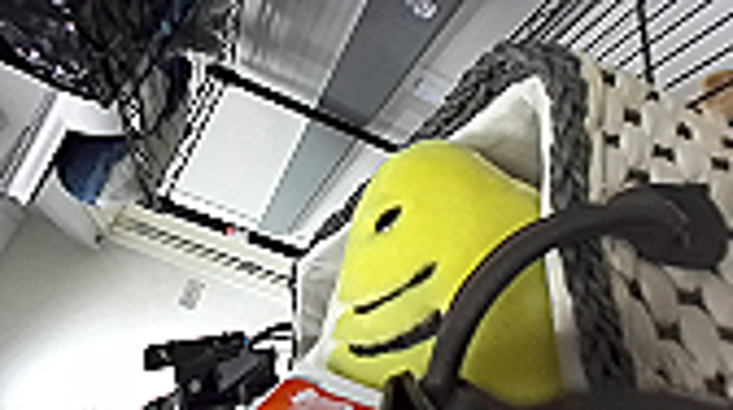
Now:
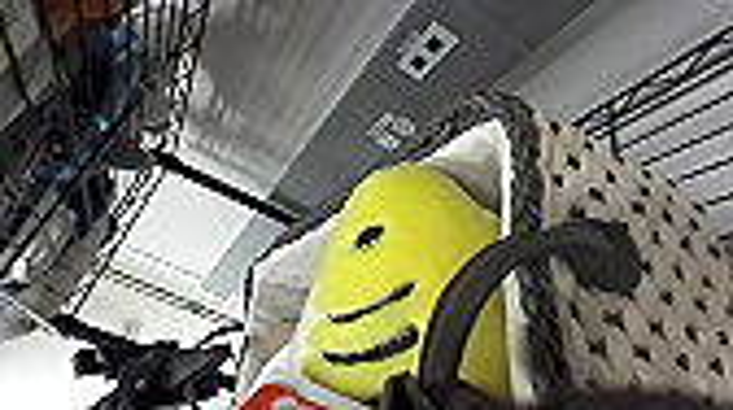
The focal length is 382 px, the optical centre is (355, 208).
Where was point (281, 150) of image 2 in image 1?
[325, 51]
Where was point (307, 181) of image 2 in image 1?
[351, 76]
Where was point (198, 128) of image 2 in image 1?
[250, 42]
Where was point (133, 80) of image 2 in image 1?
out of view
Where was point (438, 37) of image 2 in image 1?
out of view
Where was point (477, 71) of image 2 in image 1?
out of view
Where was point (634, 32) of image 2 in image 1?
out of view
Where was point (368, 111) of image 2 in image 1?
out of view
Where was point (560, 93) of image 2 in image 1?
out of view
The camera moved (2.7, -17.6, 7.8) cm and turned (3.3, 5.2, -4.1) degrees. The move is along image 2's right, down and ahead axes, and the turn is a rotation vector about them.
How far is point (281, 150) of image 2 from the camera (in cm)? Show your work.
Match in image 1: (325, 51)
Lens distortion: small
With the camera's turn undone = (325, 51) rotated by (-3.3, -5.2, 4.1) degrees = (301, 72)
Disparity in y = 72 - 150 = -78 px
Pixels from centre = 72 - 208 = -136 px
Depth = (focal length * move down - pixels from centre * move ahead) / disparity = (382 * (-17.6) - (-136) * 7.8) / (-78) = (-6723.2 - (-1060.8)) / (-78) = -5662.4 / (-78) = 72.6 cm
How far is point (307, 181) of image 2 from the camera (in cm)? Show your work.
Match in image 1: (351, 76)
Lens distortion: small
With the camera's turn undone = (351, 76) rotated by (-3.3, -5.2, 4.1) degrees = (325, 99)
Disparity in y = 99 - 181 = -82 px
Pixels from centre = 99 - 208 = -109 px
Depth = (focal length * move down - pixels from centre * move ahead) / disparity = (382 * (-17.6) - (-109) * 7.8) / (-82) = (-6723.2 - (-850.2)) / (-82) = -5873 / (-82) = 71.6 cm
